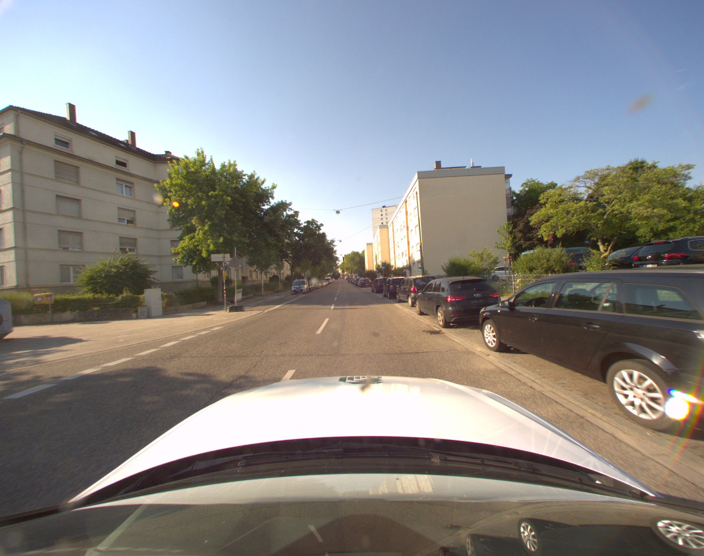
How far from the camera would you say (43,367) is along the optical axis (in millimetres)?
5506

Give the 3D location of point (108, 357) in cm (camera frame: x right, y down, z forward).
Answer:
(-572, 184, 607)

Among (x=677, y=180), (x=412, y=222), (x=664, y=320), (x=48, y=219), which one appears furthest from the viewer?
(x=412, y=222)

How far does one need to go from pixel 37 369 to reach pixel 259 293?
85.9 ft

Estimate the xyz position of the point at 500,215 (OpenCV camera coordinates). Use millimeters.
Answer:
(20397, -8591, 37422)

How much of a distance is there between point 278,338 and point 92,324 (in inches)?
436

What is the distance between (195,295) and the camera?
1829 centimetres

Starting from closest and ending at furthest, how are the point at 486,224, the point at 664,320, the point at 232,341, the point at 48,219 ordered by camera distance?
the point at 664,320 < the point at 232,341 < the point at 48,219 < the point at 486,224

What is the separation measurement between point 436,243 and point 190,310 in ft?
101

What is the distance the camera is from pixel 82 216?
79.9 feet

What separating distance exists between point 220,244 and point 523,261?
1812 cm

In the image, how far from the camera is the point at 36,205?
21.6 meters

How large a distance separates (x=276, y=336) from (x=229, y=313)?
7.96 metres

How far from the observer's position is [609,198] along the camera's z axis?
8.79m

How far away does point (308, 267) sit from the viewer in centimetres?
5972

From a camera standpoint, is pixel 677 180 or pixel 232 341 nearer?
pixel 232 341

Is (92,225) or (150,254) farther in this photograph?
(150,254)

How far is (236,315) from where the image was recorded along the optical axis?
41.9 feet

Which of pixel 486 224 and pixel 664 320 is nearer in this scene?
pixel 664 320

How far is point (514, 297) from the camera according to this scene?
453 centimetres

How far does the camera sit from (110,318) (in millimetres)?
12737

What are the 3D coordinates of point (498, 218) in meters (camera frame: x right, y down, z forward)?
(20.10, -8.18, 37.45)

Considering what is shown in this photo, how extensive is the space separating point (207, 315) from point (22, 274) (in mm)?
19731
